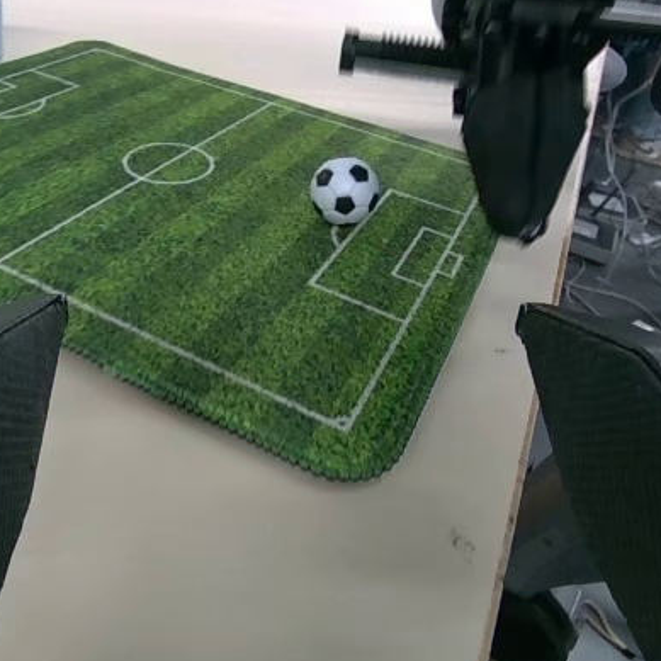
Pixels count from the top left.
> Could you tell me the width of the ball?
2.3 cm
